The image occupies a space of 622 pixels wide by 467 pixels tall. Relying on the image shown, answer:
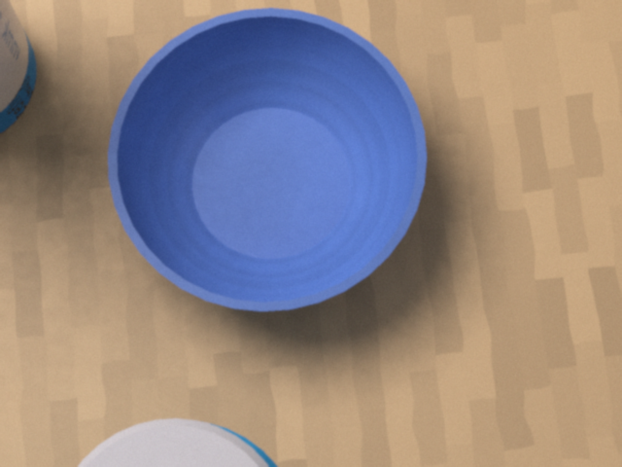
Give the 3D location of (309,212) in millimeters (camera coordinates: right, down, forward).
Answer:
(0, -7, 528)

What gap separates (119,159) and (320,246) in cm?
7.3

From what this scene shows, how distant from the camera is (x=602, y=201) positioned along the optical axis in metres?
0.531

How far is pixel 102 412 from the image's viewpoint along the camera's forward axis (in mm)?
515

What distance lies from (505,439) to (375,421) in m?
0.043

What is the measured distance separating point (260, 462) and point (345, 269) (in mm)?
143

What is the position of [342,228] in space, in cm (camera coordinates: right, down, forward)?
(1.1, -0.2, 52.5)

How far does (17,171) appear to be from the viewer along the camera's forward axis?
1.768ft

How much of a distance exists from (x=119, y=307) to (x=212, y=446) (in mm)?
160

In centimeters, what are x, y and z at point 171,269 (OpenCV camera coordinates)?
(-4.4, 1.2, 49.5)

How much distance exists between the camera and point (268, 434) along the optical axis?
1.681 ft

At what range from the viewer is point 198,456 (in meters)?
0.372

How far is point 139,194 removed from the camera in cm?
51.5

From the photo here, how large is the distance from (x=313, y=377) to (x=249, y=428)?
0.088 ft

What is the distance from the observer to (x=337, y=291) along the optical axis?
1.612 ft

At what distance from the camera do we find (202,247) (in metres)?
0.522

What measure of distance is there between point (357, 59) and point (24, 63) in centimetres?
11.1

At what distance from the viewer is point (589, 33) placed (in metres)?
0.548
